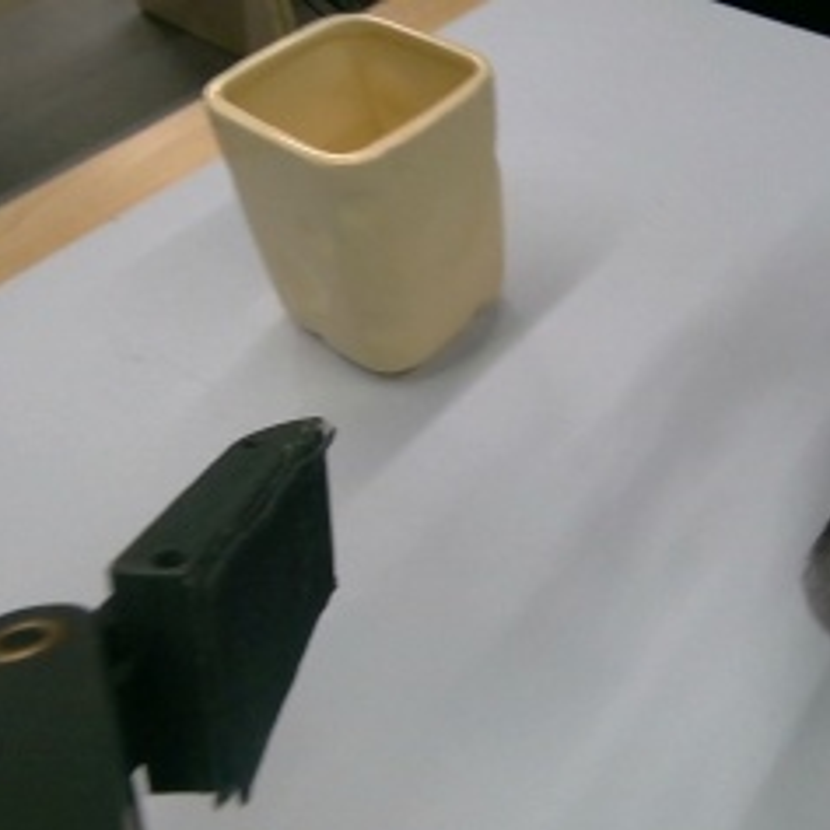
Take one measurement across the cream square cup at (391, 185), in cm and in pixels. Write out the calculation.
Physical size ≈ 10.1 cm
Edge pixels: (252, 236), (496, 147)
Size in pixels = √((496 - 252)² + (236 - 147)²) = 260 px
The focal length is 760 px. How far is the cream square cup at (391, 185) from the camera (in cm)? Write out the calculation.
Depth = focal length · physical size / size in pixels = 760 · 10.1 / 260 = 29.5 cm
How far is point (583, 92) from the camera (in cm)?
45.8
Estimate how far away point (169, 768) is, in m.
0.07
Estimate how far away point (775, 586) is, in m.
0.26
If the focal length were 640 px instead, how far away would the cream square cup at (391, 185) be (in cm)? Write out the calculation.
Depth = focal length · physical size / size in pixels = 640 · 10.1 / 260 = 24.9 cm
